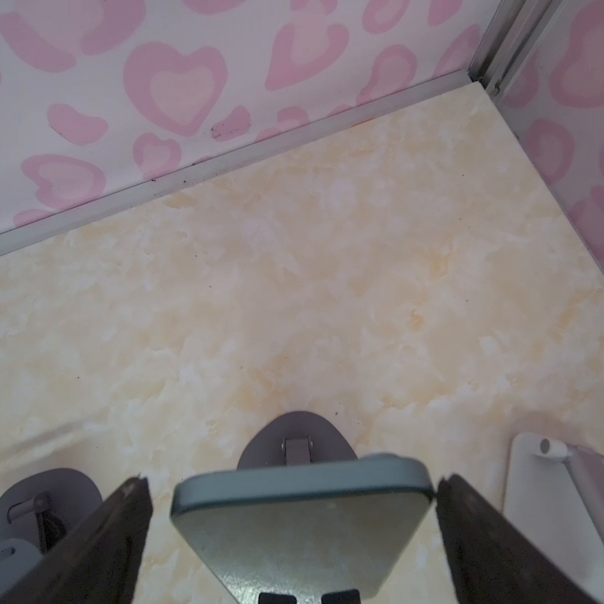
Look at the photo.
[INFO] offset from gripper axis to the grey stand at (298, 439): right: 0.7 centimetres, down: 9.0 centimetres
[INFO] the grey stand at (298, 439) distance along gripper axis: 10.2 centimetres
